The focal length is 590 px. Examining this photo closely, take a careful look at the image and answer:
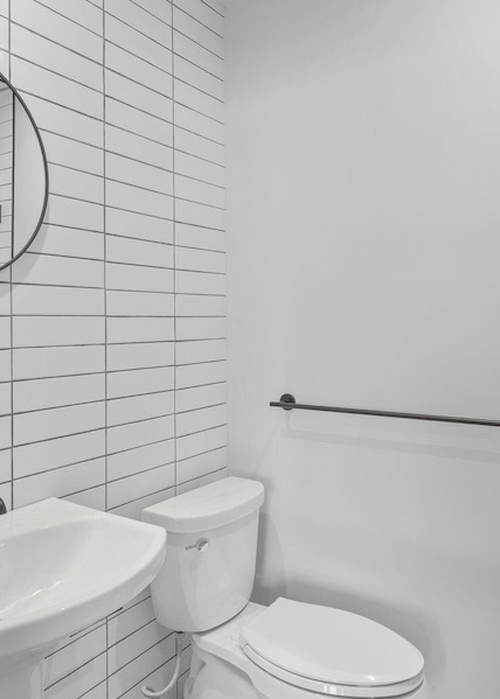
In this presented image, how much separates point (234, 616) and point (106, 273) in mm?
1107

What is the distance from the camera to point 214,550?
67.6 inches

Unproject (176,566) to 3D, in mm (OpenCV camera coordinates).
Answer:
(-208, 615, 1645)

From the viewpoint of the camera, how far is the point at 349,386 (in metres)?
1.91

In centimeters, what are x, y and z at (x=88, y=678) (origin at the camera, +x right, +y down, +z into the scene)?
(-44, 90, 156)

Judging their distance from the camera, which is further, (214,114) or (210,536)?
(214,114)

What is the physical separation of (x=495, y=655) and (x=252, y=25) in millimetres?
2140

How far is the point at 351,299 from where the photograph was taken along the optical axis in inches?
75.1

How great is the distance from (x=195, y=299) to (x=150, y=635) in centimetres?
109

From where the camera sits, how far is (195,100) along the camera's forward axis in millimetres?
2029

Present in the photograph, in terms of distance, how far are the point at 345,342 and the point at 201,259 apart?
57 centimetres

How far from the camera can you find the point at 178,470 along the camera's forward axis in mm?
1926

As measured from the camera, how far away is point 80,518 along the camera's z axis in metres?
1.35

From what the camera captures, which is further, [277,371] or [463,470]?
[277,371]

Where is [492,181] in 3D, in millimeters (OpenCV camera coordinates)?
(661, -460, 1688)

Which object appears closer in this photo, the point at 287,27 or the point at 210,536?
the point at 210,536

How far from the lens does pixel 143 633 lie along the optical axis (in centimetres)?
177

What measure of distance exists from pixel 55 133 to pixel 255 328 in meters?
0.93

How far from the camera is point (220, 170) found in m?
2.15

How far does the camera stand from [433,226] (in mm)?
1771

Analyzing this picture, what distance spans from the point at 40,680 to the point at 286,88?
6.10 feet
